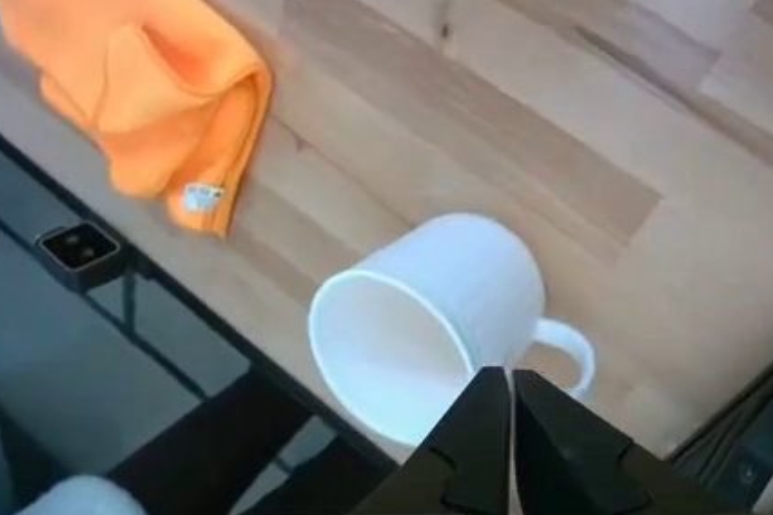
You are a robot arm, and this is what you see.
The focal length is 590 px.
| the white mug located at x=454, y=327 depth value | 22 centimetres |
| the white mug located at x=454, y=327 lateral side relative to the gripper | left |
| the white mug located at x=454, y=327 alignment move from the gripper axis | left 2 centimetres; down 4 centimetres |
